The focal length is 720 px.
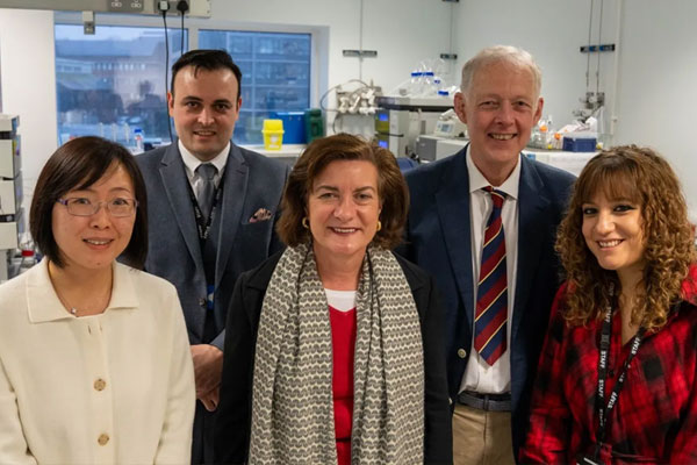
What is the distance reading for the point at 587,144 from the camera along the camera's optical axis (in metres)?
3.37

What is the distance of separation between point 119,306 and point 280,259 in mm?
376

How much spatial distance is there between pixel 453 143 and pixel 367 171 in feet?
7.22

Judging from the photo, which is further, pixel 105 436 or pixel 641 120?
pixel 641 120

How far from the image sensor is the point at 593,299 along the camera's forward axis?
1.60 meters

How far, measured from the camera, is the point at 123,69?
5984 mm

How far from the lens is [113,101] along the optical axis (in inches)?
236

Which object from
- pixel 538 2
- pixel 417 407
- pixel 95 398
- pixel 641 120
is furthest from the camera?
pixel 538 2

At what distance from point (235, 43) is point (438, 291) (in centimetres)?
500

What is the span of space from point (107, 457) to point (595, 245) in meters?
1.10

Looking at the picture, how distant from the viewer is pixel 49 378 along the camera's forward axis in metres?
1.34

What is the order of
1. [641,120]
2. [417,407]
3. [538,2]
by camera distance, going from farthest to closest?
[538,2] > [641,120] > [417,407]

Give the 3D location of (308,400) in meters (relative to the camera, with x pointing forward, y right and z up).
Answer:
(1.53, -0.09, -0.36)

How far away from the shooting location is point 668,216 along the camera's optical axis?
60.8 inches

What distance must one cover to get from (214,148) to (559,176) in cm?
92

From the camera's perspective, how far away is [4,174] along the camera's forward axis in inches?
133

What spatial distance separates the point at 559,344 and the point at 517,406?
192mm

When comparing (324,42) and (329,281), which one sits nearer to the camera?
(329,281)

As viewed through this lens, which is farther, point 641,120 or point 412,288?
point 641,120

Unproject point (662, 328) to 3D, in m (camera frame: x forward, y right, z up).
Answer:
(1.51, 0.66, -0.20)

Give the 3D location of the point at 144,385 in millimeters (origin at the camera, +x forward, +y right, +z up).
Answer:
(1418, -404, -303)

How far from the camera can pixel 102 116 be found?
598 cm

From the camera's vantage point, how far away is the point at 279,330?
155 centimetres
